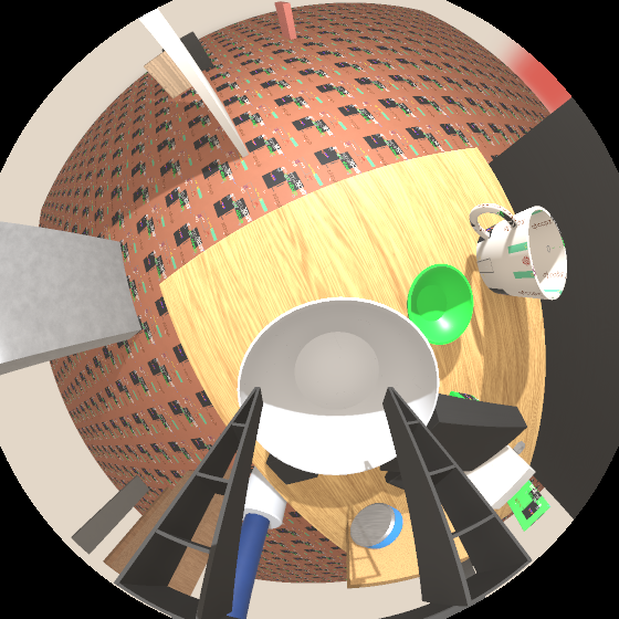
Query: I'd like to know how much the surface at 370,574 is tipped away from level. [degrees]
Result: 90
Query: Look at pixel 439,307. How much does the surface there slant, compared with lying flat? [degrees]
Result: 1
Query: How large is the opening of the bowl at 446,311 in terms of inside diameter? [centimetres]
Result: 8
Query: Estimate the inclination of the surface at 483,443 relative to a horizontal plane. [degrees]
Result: 22
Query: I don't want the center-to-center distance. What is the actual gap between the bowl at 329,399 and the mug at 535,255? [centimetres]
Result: 13
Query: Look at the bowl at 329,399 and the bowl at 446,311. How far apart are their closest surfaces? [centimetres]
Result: 2
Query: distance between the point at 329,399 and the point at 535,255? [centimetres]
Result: 32
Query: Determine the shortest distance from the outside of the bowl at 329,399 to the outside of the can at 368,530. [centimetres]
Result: 17
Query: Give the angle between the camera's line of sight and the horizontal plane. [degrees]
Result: 83
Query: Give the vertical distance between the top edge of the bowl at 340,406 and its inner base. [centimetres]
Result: 7
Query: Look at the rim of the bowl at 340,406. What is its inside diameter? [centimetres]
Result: 16
